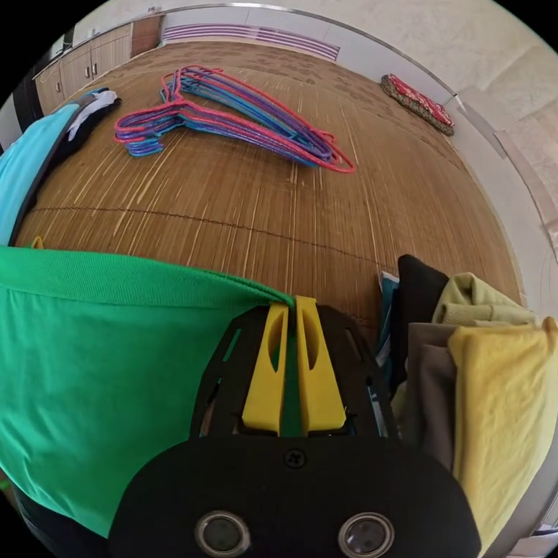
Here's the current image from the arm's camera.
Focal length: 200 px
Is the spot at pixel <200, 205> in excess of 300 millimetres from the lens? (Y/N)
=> N.
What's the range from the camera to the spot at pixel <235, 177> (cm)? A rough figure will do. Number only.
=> 29
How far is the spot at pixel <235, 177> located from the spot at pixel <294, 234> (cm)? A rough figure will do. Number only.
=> 13
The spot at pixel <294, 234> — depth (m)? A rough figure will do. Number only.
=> 0.28
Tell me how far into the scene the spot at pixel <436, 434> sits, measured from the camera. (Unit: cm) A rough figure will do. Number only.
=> 7
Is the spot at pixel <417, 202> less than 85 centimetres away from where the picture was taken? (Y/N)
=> Y.
